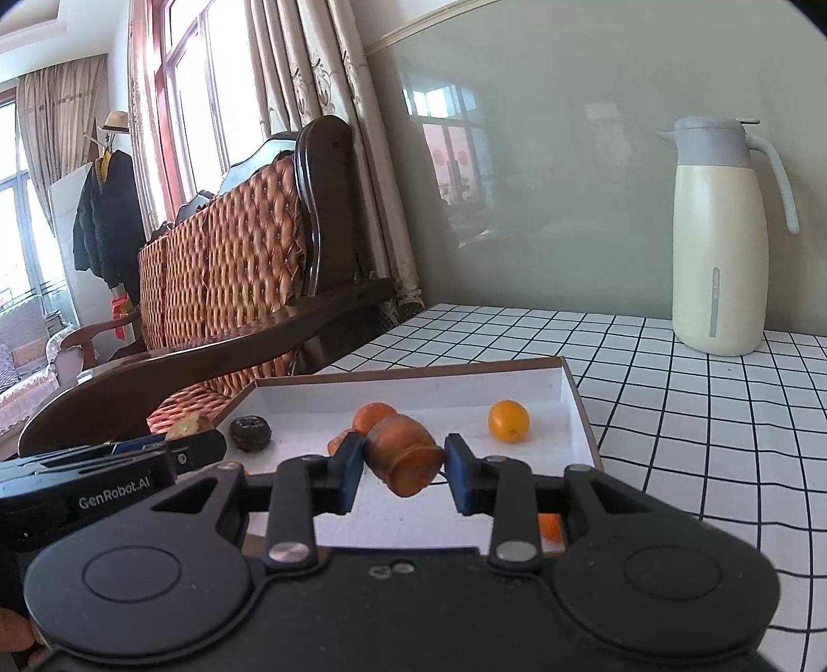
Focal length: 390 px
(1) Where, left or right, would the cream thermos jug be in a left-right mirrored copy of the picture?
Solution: left
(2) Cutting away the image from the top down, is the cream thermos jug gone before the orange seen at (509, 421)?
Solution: yes
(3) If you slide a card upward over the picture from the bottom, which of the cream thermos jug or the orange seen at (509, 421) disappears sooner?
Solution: the orange
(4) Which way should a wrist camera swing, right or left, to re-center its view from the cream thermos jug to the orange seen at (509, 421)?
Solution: left
